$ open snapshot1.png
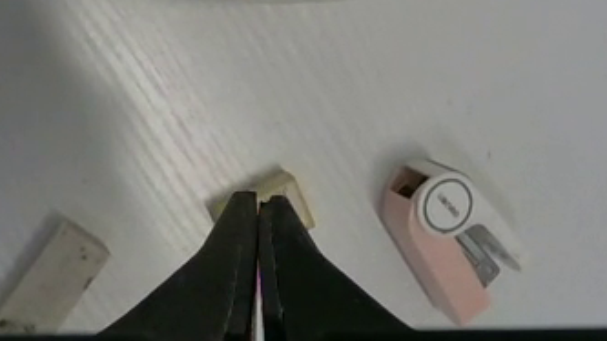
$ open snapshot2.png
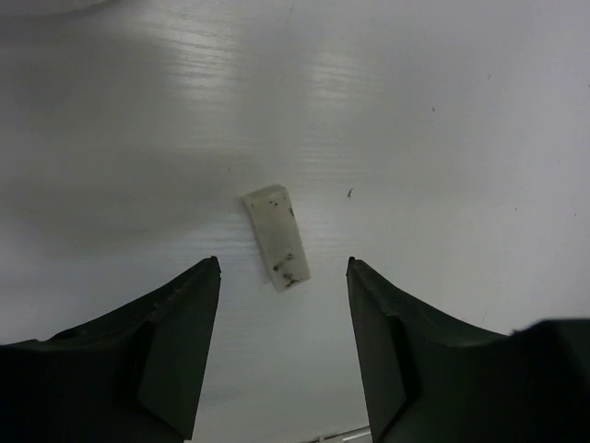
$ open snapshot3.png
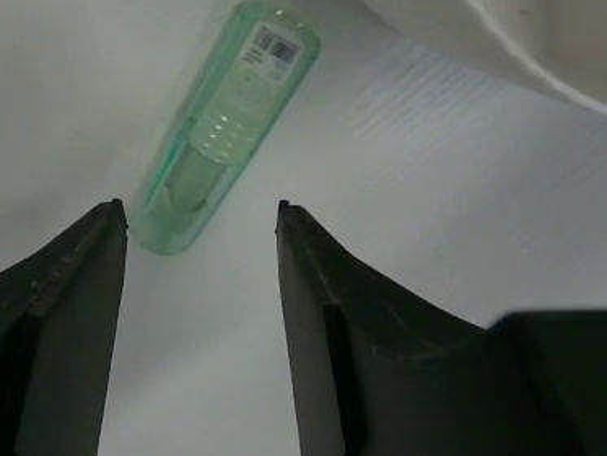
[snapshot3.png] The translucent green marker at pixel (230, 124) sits 0.192 meters from the camera.
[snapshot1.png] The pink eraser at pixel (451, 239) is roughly 0.039 meters across.
